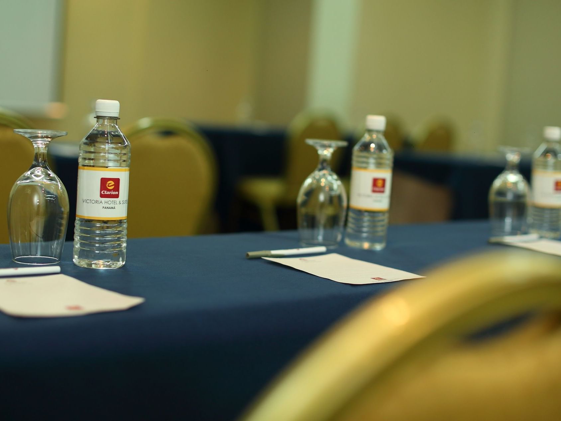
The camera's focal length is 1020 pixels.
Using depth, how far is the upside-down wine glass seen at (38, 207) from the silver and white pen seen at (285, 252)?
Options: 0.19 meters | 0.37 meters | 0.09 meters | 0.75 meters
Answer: 0.37 meters
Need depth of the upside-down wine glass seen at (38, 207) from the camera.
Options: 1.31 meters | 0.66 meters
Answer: 1.31 meters
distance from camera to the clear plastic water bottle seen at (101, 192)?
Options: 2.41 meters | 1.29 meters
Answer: 1.29 meters
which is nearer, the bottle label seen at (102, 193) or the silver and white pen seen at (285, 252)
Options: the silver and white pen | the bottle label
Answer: the bottle label
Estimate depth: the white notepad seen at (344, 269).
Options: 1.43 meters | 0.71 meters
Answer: 1.43 meters
